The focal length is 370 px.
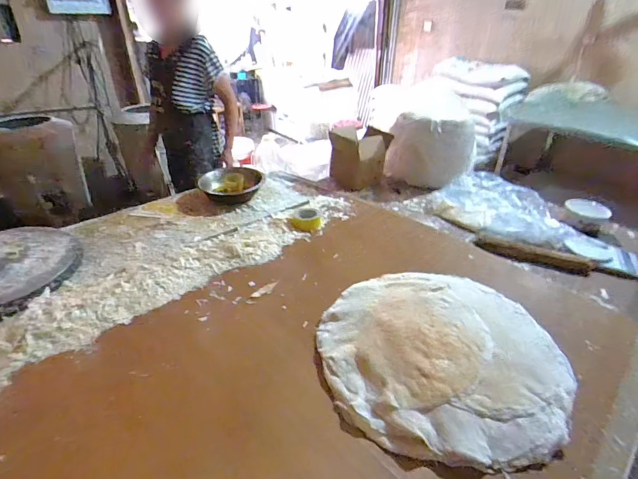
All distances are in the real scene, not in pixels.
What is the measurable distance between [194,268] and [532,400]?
0.88 metres

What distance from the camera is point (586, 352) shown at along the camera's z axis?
884mm

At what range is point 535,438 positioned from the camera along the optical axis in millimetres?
651

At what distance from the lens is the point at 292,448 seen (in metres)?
0.65

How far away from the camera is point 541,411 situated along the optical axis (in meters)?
0.68

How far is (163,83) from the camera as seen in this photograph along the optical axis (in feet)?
5.84

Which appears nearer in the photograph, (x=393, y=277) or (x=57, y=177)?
(x=393, y=277)

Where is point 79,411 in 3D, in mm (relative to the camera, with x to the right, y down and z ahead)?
(-453, 325, 691)

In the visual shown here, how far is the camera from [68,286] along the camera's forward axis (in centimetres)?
97.8

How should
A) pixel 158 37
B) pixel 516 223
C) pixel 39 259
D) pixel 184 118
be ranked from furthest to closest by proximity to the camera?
pixel 184 118 > pixel 158 37 > pixel 516 223 > pixel 39 259

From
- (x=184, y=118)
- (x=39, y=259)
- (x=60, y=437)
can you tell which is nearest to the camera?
(x=60, y=437)

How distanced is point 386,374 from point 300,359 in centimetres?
19.0

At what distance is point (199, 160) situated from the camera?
1.97 metres

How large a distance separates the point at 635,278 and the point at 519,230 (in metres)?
0.36

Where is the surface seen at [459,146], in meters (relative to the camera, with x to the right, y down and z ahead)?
(0.613, -0.405, 1.593)

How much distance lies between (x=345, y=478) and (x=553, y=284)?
0.85 meters

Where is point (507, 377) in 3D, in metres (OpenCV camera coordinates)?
(0.375, 0.275, 0.729)

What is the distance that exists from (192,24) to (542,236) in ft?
5.40

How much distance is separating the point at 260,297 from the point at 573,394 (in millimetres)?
729

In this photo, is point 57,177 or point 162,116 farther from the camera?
point 57,177

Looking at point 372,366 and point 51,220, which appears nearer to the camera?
point 372,366

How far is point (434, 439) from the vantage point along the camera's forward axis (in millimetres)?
636

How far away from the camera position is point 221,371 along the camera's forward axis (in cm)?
77.0
